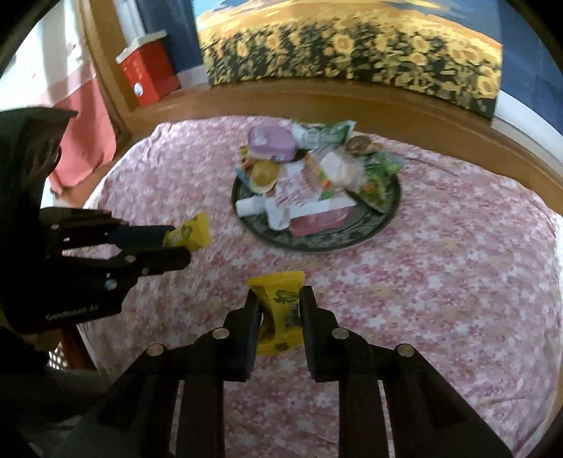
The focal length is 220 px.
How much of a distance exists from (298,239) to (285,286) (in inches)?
3.02

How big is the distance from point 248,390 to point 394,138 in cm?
30.6

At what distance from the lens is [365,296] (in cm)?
15.1

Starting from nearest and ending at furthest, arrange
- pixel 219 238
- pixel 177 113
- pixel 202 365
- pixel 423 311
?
pixel 202 365 < pixel 423 311 < pixel 219 238 < pixel 177 113

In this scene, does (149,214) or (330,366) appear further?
(149,214)

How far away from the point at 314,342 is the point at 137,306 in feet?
0.61

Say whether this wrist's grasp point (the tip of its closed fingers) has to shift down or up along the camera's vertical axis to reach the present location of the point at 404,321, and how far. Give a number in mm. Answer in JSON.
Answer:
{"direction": "down", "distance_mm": 26}

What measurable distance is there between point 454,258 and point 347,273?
0.11 metres

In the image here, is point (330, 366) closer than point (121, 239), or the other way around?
point (330, 366)

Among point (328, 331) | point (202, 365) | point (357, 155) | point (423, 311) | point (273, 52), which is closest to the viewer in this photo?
point (202, 365)

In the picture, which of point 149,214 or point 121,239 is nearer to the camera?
point 121,239

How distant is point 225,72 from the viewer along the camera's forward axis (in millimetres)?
313

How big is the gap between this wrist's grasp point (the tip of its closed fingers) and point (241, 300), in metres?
0.05

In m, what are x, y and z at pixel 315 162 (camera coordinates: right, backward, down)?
(0.029, -0.178, -0.064)

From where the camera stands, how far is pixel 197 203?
24.5 centimetres

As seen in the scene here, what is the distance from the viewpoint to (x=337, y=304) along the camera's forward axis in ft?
0.50

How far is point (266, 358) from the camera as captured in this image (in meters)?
0.14

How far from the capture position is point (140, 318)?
16.2 centimetres

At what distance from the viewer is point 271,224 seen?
18.6cm

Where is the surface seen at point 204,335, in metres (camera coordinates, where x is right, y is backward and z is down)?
(-0.031, -0.077, 0.040)

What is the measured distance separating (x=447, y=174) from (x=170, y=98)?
1.912 feet

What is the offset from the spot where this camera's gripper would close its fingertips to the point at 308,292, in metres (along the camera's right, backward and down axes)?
(0.013, 0.016, -0.006)

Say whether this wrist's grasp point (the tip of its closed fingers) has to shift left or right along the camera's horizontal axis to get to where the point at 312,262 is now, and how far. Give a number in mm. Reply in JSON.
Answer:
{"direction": "right", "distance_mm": 23}

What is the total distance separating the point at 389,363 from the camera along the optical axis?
0.205 feet

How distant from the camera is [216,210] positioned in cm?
23.3

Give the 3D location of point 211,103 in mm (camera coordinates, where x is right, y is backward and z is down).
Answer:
(-133, -335, -248)

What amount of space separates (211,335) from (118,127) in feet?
3.19
